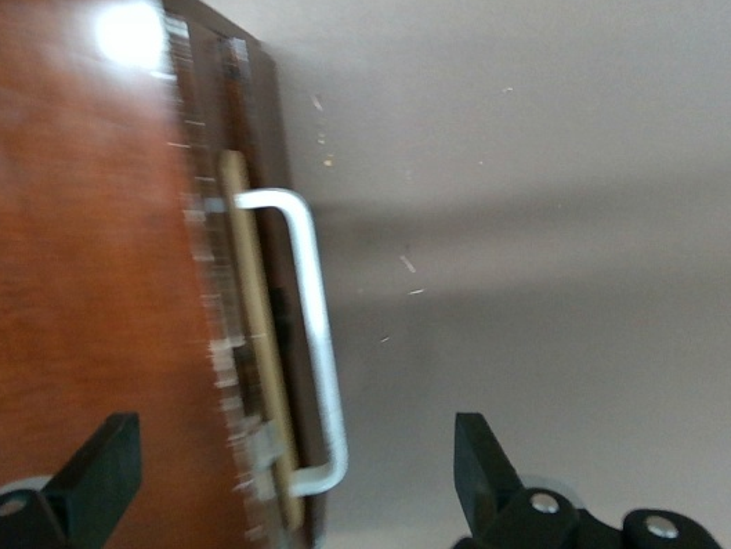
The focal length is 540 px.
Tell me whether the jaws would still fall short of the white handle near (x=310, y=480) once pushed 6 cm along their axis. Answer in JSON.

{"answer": true}

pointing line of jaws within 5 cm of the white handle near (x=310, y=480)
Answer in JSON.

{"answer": false}

